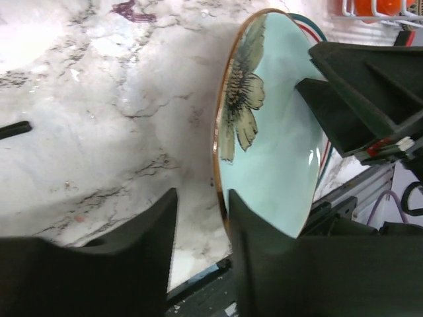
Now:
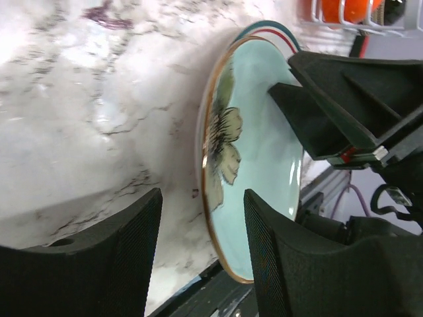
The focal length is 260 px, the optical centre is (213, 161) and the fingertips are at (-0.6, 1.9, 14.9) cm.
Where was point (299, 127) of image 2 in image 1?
[326, 122]
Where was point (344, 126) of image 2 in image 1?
[363, 114]
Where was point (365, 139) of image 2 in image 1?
[385, 125]
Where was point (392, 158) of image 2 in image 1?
[419, 149]
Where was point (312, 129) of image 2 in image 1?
[340, 124]
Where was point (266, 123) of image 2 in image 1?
[291, 118]
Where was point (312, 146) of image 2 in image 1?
[339, 142]
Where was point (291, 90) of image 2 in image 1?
[318, 86]
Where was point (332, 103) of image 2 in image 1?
[351, 90]
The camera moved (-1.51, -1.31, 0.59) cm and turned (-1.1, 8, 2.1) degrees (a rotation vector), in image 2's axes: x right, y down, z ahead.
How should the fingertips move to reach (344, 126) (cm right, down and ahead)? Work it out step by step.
Match in image 1: (363, 114)
Lens distortion: small
With the camera's turn undone = (363, 114) rotated by (1.1, -8, -2.1) degrees = (317, 108)
Parallax in x = 317 − 344 = -27 px
Pixels from centre = 317 − 213 = 104 px
Depth = (focal length × move right − pixels from centre × move ahead) ÷ parallax = (260 × (-1.51) − 104 × 0.59) ÷ (-27) = (-392.6 − 61.36) ÷ (-27) = -453.96 ÷ (-27) = 16.8 cm
Right of the camera = (x − centre x) × depth ÷ focal length = (344 − 213) × 16.8 ÷ 260 = 8.5 cm
Down from the camera = (y − centre y) × depth ÷ focal length = (126 − 161) × 16.8 ÷ 260 = -2.3 cm
Offset = (right, down, depth) − fingertips = (8.5, -2.3, 16.8) − (-0.6, 1.9, 14.9) = (9.1, -4.2, 1.9) cm
Would the fingertips close on that exact spot? no
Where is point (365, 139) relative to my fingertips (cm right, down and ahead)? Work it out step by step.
Match in image 1: (385, 125)
Lens distortion: small
With the camera's turn undone = (385, 125) rotated by (1.1, -8, -2.1) degrees = (336, 118)
Parallax in x = 336 − 365 = -29 px
Pixels from centre = 336 − 213 = 123 px
Depth = (focal length × move right − pixels from centre × move ahead) ÷ parallax = (260 × (-1.51) − 123 × 0.59) ÷ (-29) = (-392.6 − 72.57) ÷ (-29) = -465.17 ÷ (-29) = 16.0 cm
Right of the camera ≈ 9.5 cm
Down from the camera ≈ -1.4 cm
Offset = (right, down, depth) − fingertips = (9.5, -1.4, 16.0) − (-0.6, 1.9, 14.9) = (10.1, -3.3, 1.1) cm
Would the fingertips close on that exact spot? no
